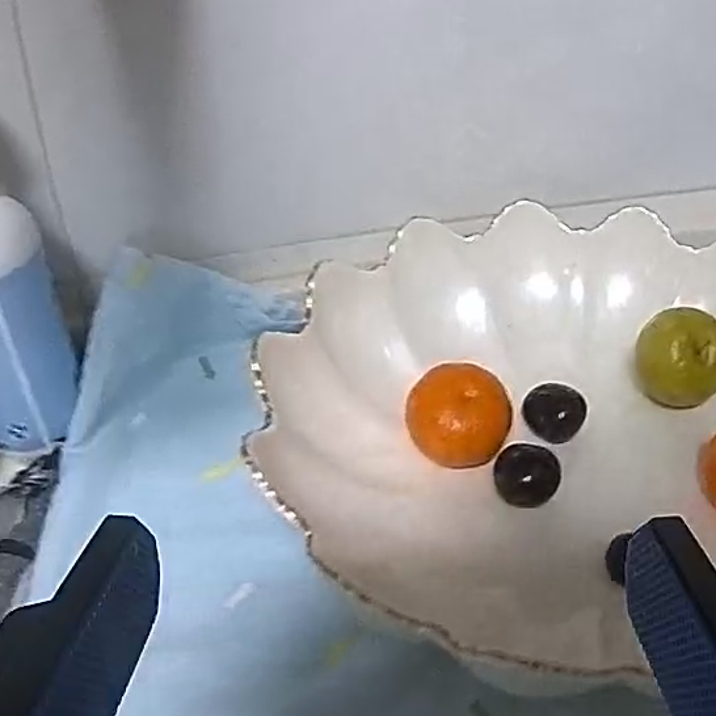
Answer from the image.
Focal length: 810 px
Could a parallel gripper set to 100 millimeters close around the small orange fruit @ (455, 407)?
Yes
